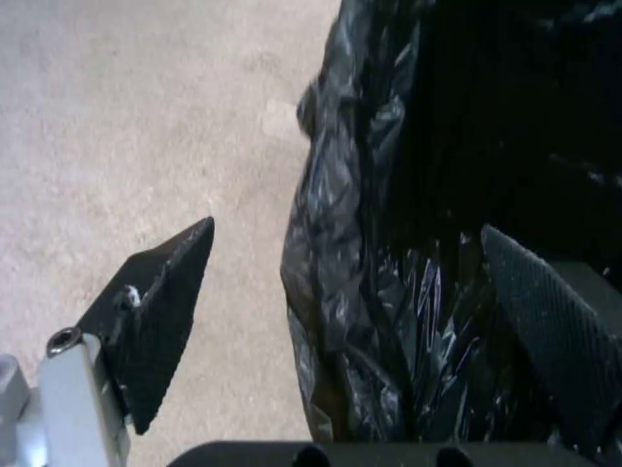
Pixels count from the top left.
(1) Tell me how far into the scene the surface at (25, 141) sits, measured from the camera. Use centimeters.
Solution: 35.0
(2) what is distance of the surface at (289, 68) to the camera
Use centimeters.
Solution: 42.3
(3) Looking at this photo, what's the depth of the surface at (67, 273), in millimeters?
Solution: 305
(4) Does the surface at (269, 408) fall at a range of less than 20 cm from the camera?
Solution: no
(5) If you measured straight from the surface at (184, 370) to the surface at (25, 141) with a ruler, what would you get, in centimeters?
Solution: 27.4
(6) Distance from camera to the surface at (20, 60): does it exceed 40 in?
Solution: no
